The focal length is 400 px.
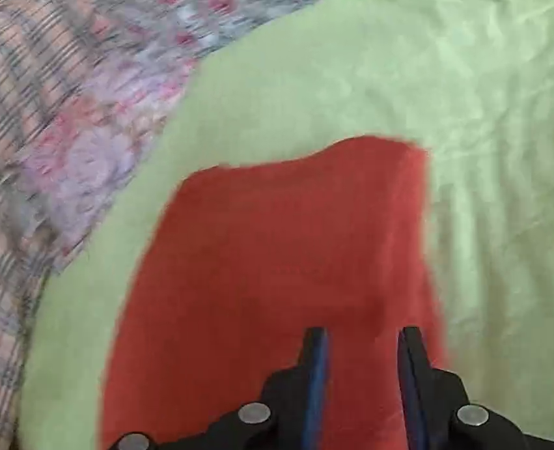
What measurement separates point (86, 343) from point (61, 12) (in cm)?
63.2

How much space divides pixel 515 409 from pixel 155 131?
704 millimetres

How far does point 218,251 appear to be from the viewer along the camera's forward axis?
26.5 cm

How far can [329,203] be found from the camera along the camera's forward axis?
231 millimetres

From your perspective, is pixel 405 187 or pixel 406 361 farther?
pixel 405 187

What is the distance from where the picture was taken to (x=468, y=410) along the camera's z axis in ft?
0.231

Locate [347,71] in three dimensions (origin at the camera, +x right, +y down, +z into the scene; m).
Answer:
(0.068, -0.160, 0.391)

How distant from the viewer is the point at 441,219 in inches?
9.07

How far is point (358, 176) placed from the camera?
0.752 ft

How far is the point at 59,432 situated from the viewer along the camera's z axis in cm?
36.4

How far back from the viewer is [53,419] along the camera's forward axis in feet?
1.271

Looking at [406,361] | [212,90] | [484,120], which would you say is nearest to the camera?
[406,361]

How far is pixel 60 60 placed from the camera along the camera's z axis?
677 millimetres

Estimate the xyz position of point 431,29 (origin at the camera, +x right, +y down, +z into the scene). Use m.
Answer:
(0.141, -0.191, 0.333)

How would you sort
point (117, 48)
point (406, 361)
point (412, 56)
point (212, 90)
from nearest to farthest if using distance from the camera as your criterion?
point (406, 361), point (412, 56), point (212, 90), point (117, 48)

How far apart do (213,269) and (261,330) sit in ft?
0.213

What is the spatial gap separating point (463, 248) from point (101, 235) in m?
0.574

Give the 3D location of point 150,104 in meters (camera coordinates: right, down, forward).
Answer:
(-0.242, -0.220, 0.700)

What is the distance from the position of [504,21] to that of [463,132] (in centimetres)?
13.3

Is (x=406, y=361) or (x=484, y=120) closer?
(x=406, y=361)

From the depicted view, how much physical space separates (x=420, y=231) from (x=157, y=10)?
0.685 metres

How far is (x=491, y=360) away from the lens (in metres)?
0.152
